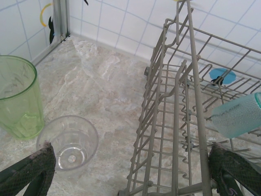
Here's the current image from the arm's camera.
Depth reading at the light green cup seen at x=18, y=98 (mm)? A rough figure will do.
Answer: 200 mm.
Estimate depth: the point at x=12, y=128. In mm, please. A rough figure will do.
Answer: 248 mm.
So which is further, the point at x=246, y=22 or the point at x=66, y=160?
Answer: The point at x=246, y=22.
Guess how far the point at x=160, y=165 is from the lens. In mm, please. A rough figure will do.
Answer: 327 mm.
